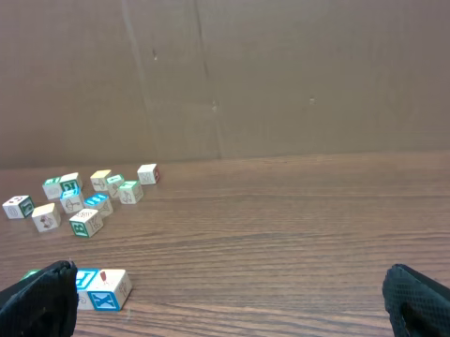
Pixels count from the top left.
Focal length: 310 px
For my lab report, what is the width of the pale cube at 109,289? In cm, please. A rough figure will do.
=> About 4 cm.
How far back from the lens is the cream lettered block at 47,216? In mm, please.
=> About 475 mm.
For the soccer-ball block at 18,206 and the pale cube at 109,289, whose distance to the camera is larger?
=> The soccer-ball block.
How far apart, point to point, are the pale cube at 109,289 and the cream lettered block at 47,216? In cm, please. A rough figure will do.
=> About 24 cm.
